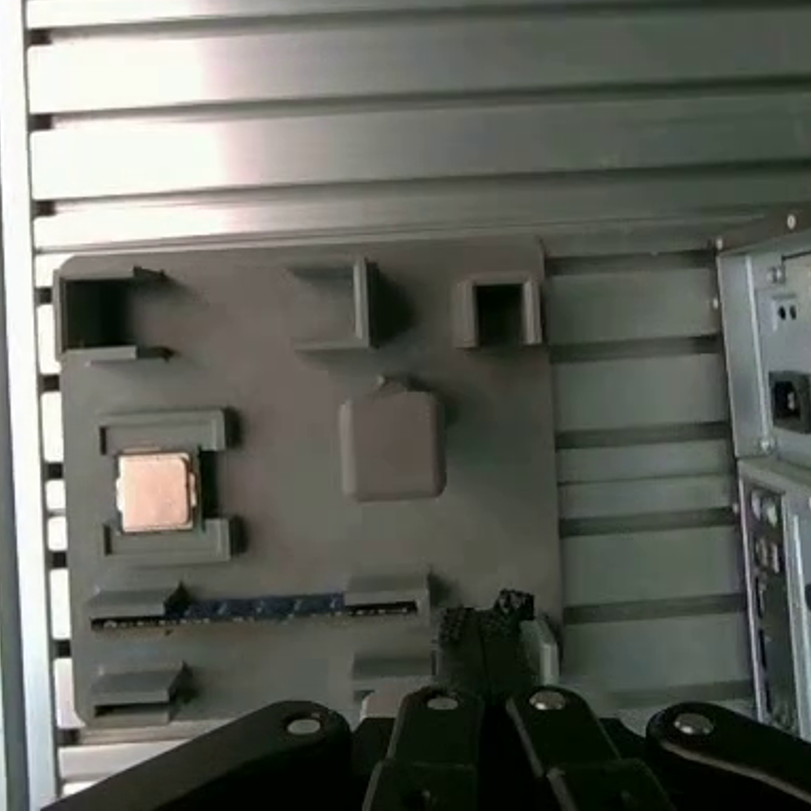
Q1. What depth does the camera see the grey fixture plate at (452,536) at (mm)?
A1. ~375 millimeters.

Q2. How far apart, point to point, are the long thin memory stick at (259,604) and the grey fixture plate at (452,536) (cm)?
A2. ~8.9 centimeters.

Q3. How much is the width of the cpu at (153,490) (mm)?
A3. ~33 millimeters.

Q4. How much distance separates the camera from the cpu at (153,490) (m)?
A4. ~0.360 meters.

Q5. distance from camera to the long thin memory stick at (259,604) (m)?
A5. ~0.367 meters.

